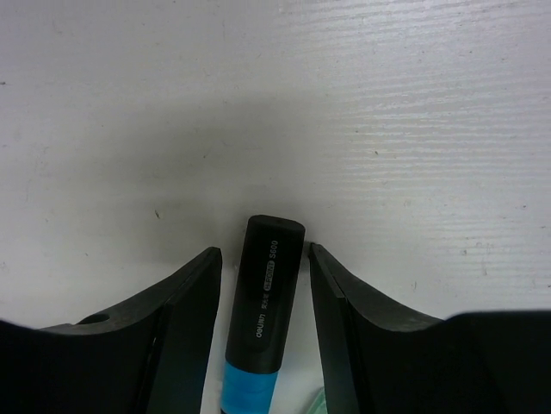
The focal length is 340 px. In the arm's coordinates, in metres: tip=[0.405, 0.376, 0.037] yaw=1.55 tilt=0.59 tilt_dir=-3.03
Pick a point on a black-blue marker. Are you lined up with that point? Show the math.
Black-blue marker: at (274, 241)
Spot straight below the gripper: (265, 253)
Error right in the picture ≈ 0.005 m
Error up in the picture ≈ 0.010 m
Picture right, in the arm's axes = (cos(yaw), sin(yaw)) = (cos(1.55), sin(1.55)) = (0.021, 1.000)
Picture up, in the arm's axes = (-sin(yaw), cos(yaw)) = (-1.000, 0.021)
Move = error right × picture right + error up × picture up = 0.005 × (0.021, 1.000) + 0.010 × (-1.000, 0.021) = (-0.010, 0.005) m
New position = tip + move = (0.405, 0.376) + (-0.010, 0.005) = (0.395, 0.381) m
Length of the move = √((-0.010)² + 0.005²) = 0.011 m
Lined up (within 0.02 m)? 0.011 < 0.02, so yes
